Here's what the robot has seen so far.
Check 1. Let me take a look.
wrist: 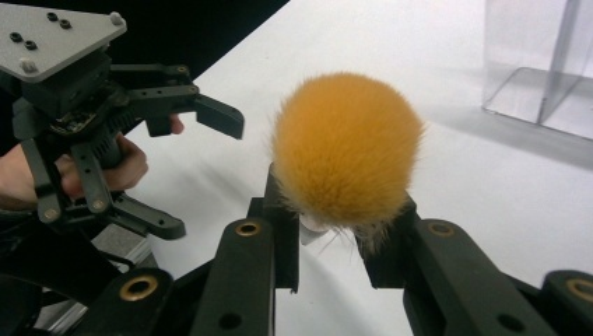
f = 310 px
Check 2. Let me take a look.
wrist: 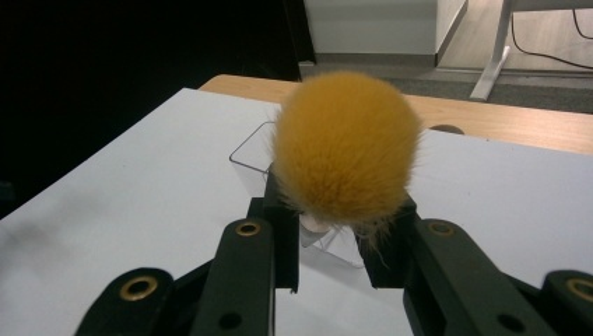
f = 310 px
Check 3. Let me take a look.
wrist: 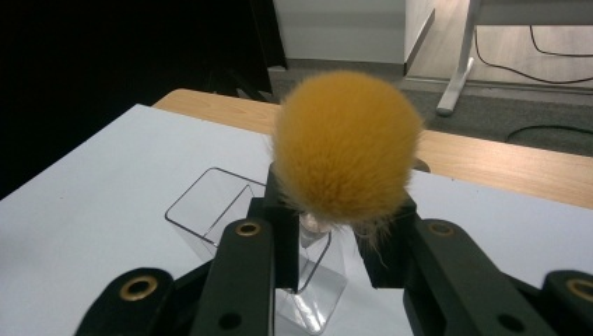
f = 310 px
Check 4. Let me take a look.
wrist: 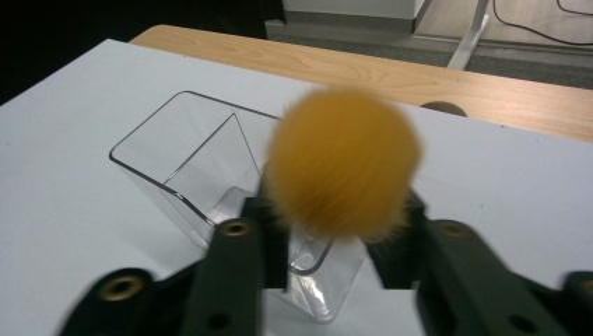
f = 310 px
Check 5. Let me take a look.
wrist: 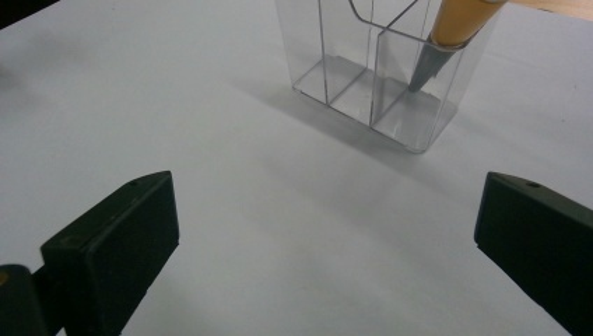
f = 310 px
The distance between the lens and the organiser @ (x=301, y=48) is 218 mm.
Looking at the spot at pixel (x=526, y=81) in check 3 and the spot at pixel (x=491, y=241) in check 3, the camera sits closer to the spot at pixel (x=491, y=241) in check 3.
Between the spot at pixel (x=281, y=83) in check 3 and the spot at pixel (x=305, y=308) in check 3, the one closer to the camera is the spot at pixel (x=305, y=308) in check 3.
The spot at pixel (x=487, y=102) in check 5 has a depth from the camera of 232 mm.
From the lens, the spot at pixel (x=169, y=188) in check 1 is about 364 mm away.
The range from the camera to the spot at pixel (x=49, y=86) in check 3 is 835 mm.
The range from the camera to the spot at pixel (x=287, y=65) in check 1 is 422 mm.
